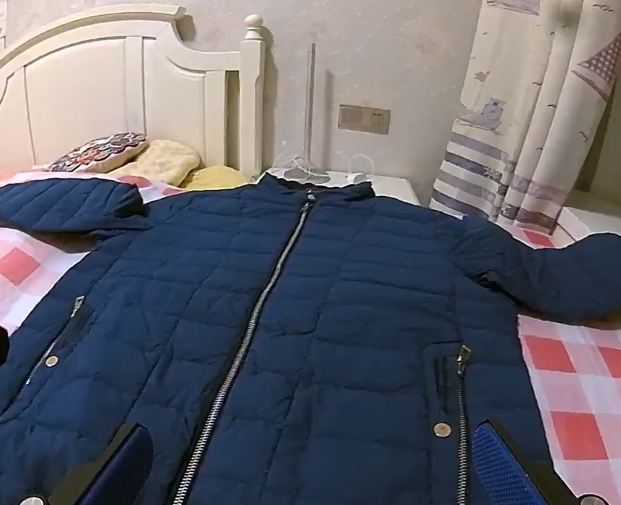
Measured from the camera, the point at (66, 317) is 33.3 cm away.
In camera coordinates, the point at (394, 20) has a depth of 109.0 cm.
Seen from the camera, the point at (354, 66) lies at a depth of 118.3 cm.
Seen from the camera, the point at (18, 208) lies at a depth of 48.5 cm.
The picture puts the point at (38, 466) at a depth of 18.2 cm.
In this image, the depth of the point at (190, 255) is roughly 44.5 cm.
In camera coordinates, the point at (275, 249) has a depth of 46.4 cm.
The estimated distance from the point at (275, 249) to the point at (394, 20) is 104.8 cm.
